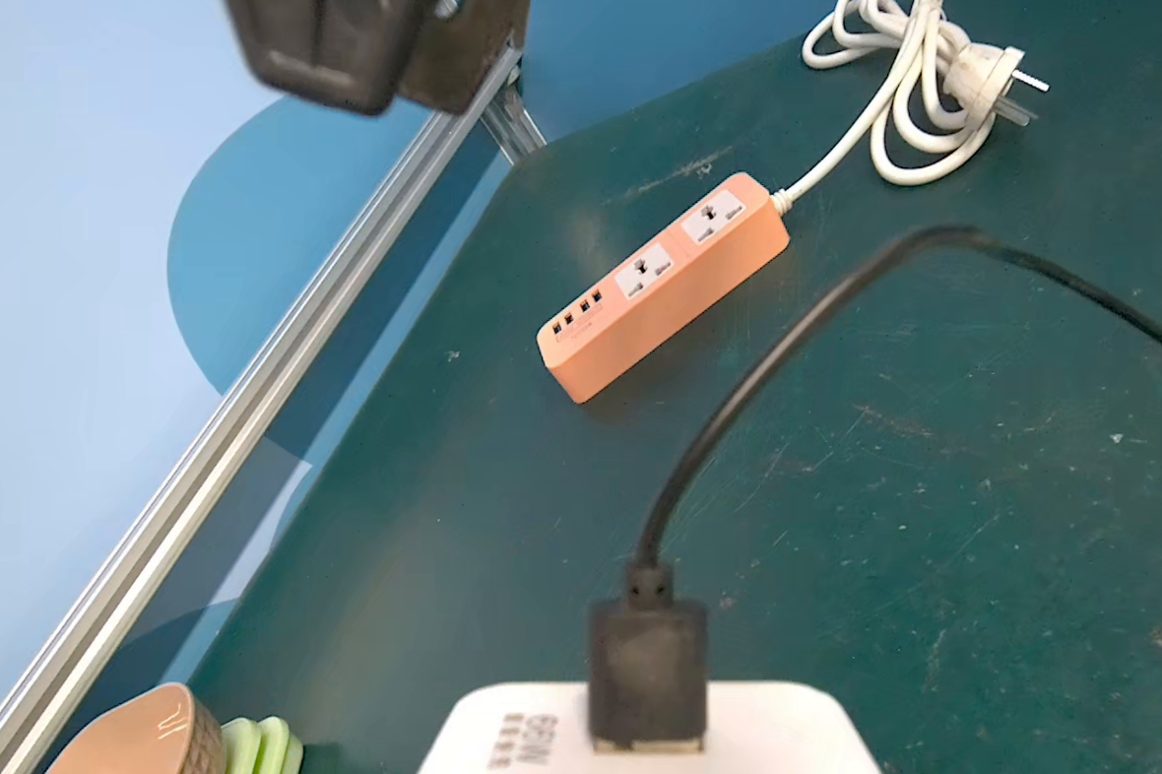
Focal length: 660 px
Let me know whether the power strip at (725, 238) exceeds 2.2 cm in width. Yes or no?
yes

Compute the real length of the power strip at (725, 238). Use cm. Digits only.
14.8

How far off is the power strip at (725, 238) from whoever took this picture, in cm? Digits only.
35.5

